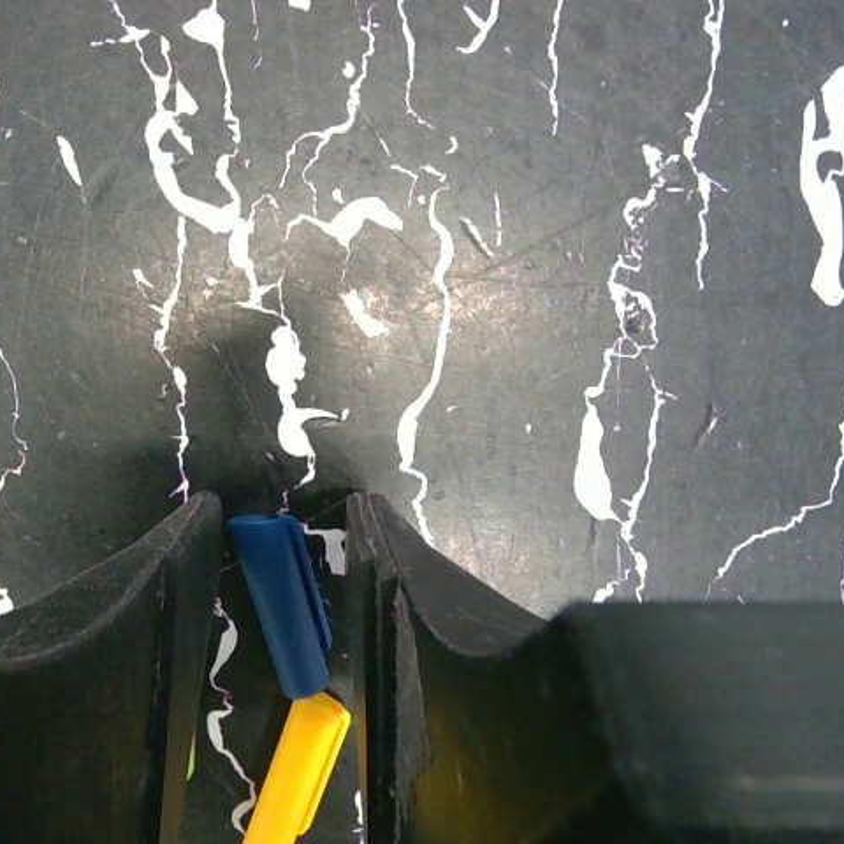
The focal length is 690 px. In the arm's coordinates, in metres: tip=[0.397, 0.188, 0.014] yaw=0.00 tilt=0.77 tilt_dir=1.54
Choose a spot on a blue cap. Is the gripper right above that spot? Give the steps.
Blue cap: pixel (269, 544)
Where the gripper would land: (281, 503)
Error right in the image ≈ -0.002 m
Error up in the image ≈ -0.007 m
Image right, in the arm's axes = (cos(yaw), sin(yaw)) = (cos(0.00), sin(0.00)) = (1.000, 0.000)
Image up, in the arm's axes = (-sin(yaw), cos(yaw)) = (0.000, 1.000)
Move = error right × image right + error up × image up = -0.002 × (1.000, 0.000) + (-0.007) × (0.000, 1.000) = (-0.002, -0.007) m
Goal = tip + move = (0.397, 0.188) + (-0.002, -0.007) = (0.395, 0.181) m
Length of the move = √((-0.002)² + (-0.007)²) = 0.007 m
Lined up (within 0.02 m)? 0.007 < 0.02, so yes
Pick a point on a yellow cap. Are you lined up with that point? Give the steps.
Yellow cap: pixel (315, 725)
Where the gripper would land: (281, 503)
Error right in the image ≈ 0.008 m
Error up in the image ≈ -0.050 m
Image right, in the arm's axes = (cos(yaw), sin(yaw)) = (cos(0.00), sin(0.00)) = (1.000, 0.000)
Image up, in the arm's axes = (-sin(yaw), cos(yaw)) = (0.000, 1.000)
Move = error right × image right + error up × image up = 0.008 × (1.000, 0.000) + (-0.050) × (0.000, 1.000) = (0.008, -0.050) m
Goal = tip + move = (0.397, 0.188) + (0.008, -0.050) = (0.405, 0.138) m
Length of the move = √(0.008² + (-0.050)²) = 0.051 m
Lined up (within 0.02 m)? 0.051 ≥ 0.02, so no
